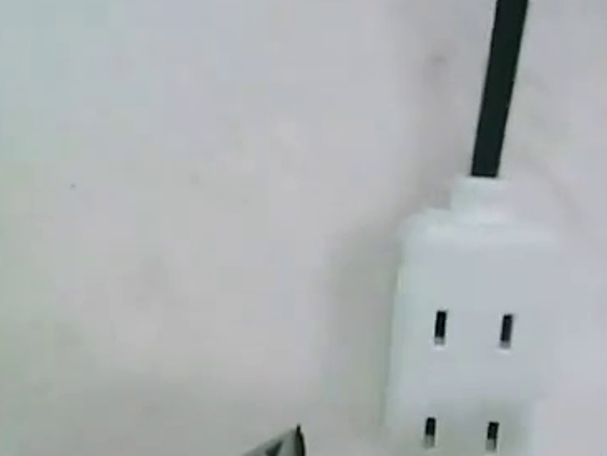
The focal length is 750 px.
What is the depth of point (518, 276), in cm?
14.6
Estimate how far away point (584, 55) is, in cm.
14.3
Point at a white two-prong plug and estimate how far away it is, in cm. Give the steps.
Location: (471, 307)
Opposite edges: (393, 316), (546, 330)
Size in the image = √((546 − 393)² + (330 − 316)²) = 154 px
Physical size ≈ 3.1 cm
Depth = focal length × physical size / size in the image = 750 × 3.1 / 154 = 15.1 cm
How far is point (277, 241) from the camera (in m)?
0.160
